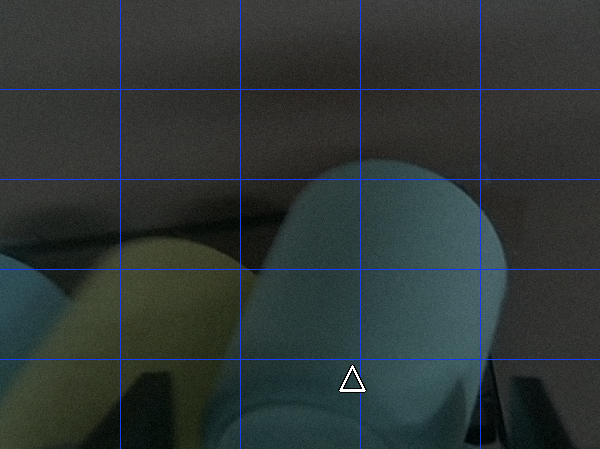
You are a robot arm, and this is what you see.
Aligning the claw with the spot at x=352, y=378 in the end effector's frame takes 0.3cm right and 1.4cm up.
